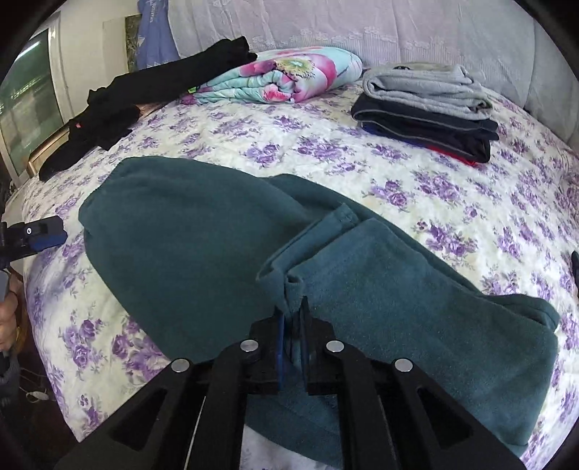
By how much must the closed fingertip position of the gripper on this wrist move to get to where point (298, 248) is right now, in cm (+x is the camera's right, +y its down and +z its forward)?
(0.4, -3.5, 0.8)

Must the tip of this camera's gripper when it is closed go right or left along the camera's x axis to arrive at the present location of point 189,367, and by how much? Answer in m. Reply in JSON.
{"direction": "left", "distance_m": 0.036}

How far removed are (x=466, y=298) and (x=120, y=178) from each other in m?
0.36

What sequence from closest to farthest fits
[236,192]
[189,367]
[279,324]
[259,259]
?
1. [189,367]
2. [279,324]
3. [259,259]
4. [236,192]

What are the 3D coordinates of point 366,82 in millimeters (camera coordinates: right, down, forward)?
(117, -255, 262)

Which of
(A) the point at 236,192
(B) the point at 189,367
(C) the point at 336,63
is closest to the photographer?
(B) the point at 189,367

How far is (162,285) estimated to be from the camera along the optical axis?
5.36 inches

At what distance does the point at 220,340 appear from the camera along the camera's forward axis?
0.12 metres

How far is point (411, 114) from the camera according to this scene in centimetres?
26.0

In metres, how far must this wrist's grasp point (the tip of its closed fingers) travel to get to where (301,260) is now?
0.03

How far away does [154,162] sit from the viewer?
20.8 cm

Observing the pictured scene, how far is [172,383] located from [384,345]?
0.331 feet

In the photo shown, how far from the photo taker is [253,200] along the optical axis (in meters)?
0.18

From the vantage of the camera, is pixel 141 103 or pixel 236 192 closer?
pixel 236 192

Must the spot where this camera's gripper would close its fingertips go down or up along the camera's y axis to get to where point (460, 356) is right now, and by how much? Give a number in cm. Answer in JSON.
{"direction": "down", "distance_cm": 3.0}

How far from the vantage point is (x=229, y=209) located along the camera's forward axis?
173 millimetres

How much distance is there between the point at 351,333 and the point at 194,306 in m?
0.10

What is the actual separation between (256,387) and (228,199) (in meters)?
0.15

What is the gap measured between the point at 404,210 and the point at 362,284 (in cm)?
11.3

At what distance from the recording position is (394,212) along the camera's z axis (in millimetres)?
194

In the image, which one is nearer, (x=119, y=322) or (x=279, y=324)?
(x=279, y=324)

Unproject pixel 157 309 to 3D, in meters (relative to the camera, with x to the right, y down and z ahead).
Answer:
(-0.089, 0.042, 0.126)

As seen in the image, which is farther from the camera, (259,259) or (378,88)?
(378,88)

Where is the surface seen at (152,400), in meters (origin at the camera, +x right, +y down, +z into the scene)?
(-0.043, 0.048, 0.046)

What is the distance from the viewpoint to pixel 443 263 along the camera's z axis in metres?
0.14

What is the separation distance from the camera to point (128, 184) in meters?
0.20

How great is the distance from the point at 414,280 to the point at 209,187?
0.18 m
